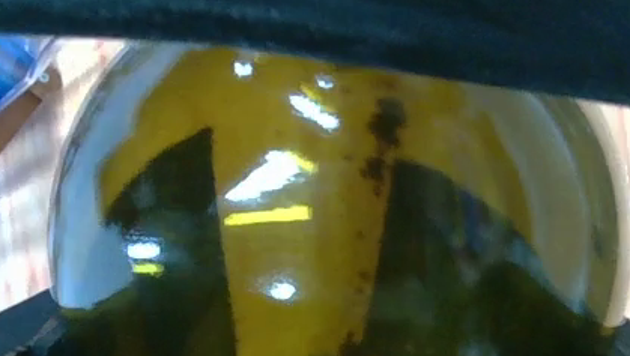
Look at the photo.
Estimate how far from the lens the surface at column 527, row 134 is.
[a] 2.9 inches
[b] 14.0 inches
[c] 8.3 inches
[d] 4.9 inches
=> [a] 2.9 inches
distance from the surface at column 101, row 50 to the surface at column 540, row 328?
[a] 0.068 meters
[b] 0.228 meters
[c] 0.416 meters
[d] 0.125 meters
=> [c] 0.416 meters
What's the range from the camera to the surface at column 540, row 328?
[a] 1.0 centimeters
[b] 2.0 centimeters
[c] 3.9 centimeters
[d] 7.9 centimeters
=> [d] 7.9 centimeters
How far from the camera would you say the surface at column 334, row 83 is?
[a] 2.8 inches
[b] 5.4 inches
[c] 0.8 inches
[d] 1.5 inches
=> [a] 2.8 inches
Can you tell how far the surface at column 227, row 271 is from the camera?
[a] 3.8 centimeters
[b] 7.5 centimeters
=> [b] 7.5 centimeters
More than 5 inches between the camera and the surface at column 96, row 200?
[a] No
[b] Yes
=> [a] No
